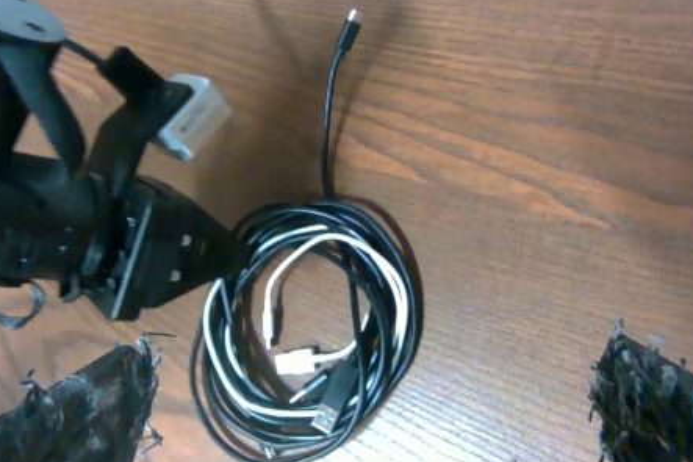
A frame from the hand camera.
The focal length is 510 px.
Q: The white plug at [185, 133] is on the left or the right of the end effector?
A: Left, judging by the image.
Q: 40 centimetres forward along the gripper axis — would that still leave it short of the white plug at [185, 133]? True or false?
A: False.
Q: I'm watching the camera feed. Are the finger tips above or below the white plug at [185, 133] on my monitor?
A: In the camera image, the finger tips are below the white plug at [185, 133].
